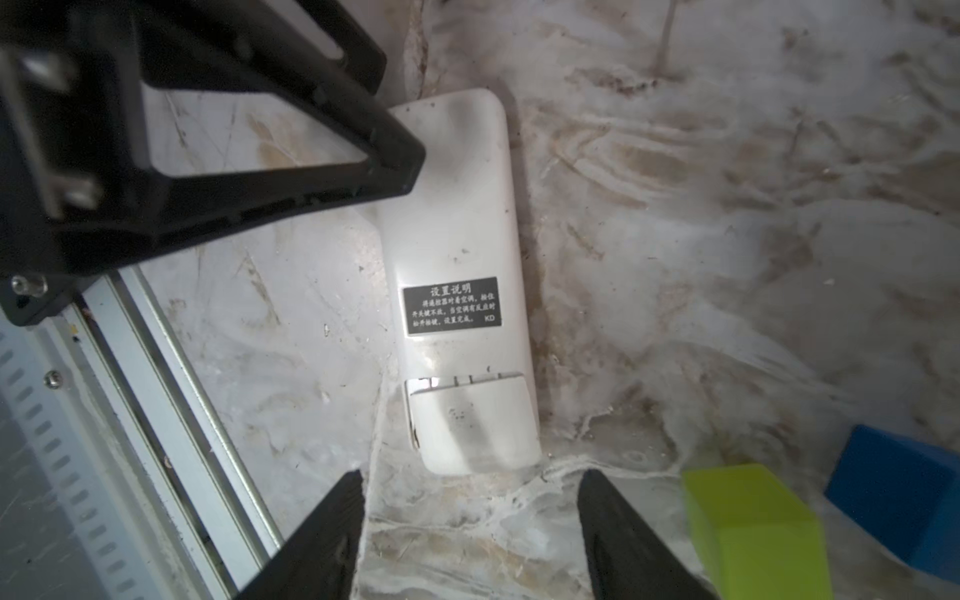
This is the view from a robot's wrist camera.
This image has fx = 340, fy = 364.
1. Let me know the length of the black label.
1.4in
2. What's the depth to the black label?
5.0in
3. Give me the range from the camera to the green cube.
4.1in
